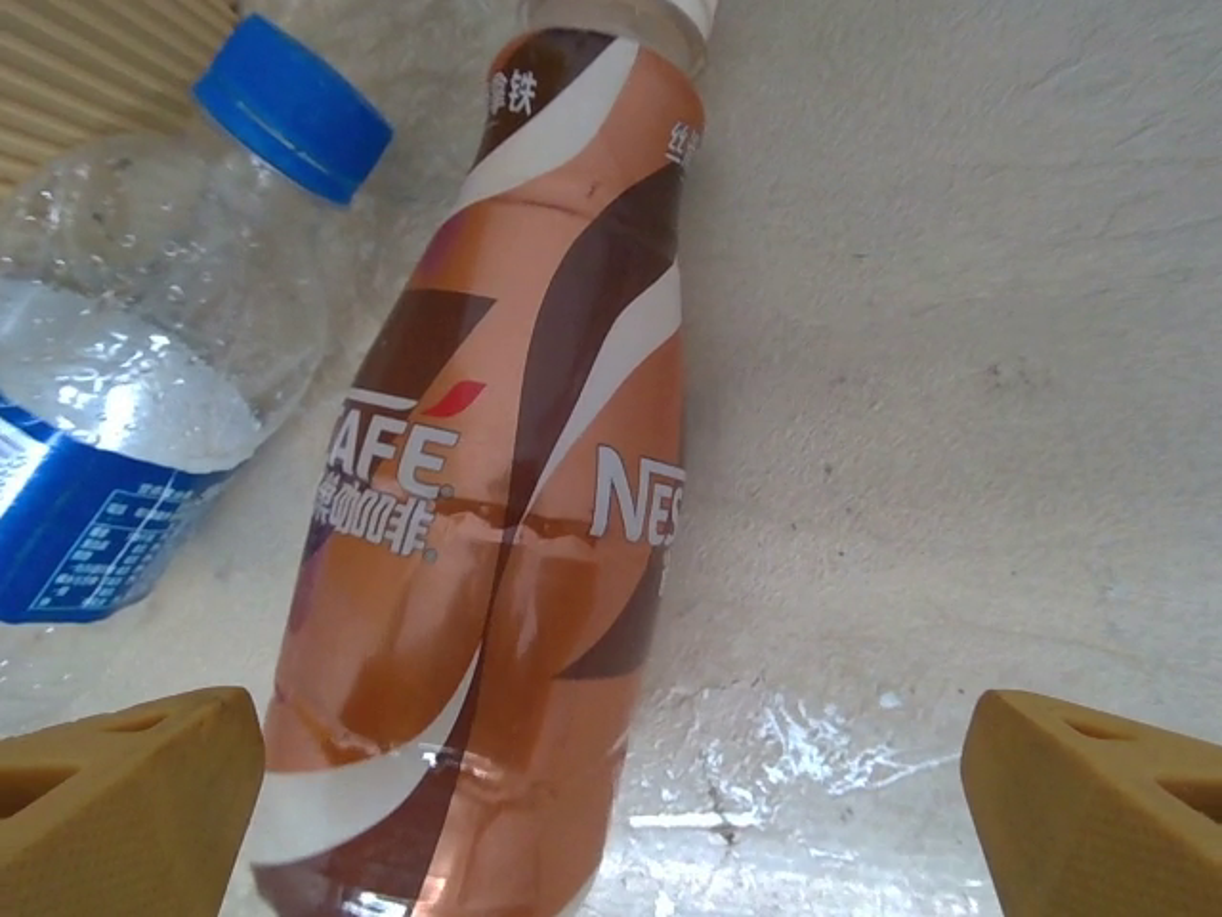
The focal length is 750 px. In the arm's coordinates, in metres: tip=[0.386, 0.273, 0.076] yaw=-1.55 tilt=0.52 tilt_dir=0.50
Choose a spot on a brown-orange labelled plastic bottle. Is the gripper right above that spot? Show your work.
Brown-orange labelled plastic bottle: at (506, 516)
Spot straight below the gripper: (646, 679)
Error right in the picture ≈ -0.015 m
Error up in the picture ≈ 0.026 m
Picture right, in the arm's axes = (cos(yaw), sin(yaw)) = (cos(-1.55), sin(-1.55)) = (0.021, -1.000)
Picture up, in the arm's axes = (-sin(yaw), cos(yaw)) = (1.000, 0.021)
Move = error right * picture right + error up * picture up = -0.015 * (0.021, -1.000) + 0.026 * (1.000, 0.021) = (0.026, 0.016) m
New position = tip + move = (0.386, 0.273) + (0.026, 0.016) = (0.412, 0.289) m
Distance to move = sqrt(0.026^2 + 0.016^2) = 0.031 m
Lined up (within 0.02 m)? 0.031 >= 0.02, so no
